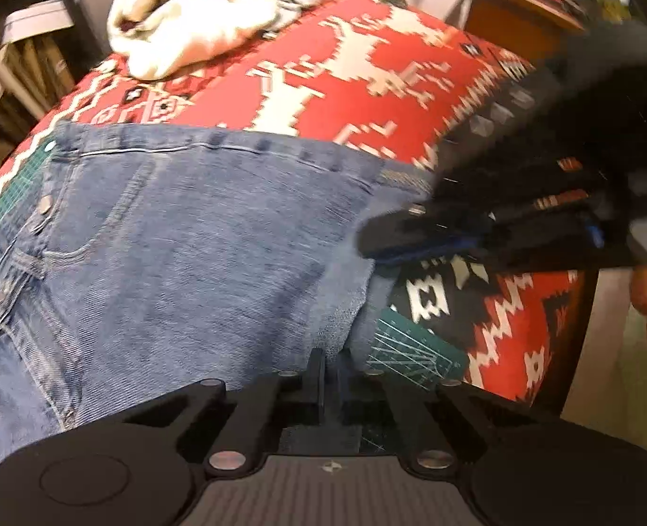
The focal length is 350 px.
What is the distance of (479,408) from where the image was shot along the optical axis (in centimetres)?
7.3

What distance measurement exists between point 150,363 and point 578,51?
0.222 meters

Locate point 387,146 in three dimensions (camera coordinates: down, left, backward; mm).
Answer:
(-85, -46, -241)

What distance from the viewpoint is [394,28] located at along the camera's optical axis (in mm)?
312

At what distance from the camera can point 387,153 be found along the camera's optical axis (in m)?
0.238

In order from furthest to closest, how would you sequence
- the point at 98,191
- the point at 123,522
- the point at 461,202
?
the point at 98,191 → the point at 461,202 → the point at 123,522

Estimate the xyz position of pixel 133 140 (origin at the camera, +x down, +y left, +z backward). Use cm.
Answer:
(-9.9, 15.2, -23.9)

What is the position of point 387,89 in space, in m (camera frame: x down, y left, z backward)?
(-0.147, -0.053, -0.268)

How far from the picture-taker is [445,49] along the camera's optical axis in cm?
29.5

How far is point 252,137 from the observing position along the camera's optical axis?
0.770ft

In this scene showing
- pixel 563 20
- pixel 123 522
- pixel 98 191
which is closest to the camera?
pixel 123 522

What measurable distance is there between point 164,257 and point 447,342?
6.80 inches

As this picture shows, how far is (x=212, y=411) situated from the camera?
0.079 meters

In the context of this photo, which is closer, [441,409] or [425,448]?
[425,448]

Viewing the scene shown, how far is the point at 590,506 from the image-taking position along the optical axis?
3.3cm

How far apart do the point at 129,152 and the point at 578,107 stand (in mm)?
279

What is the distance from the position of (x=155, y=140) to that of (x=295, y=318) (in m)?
0.180

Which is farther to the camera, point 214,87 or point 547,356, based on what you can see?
point 214,87

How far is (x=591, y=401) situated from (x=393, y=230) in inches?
22.79

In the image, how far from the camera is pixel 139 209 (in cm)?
21.4

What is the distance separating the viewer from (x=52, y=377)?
0.540 ft

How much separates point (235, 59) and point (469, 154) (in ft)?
0.983

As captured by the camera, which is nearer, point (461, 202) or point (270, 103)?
point (461, 202)
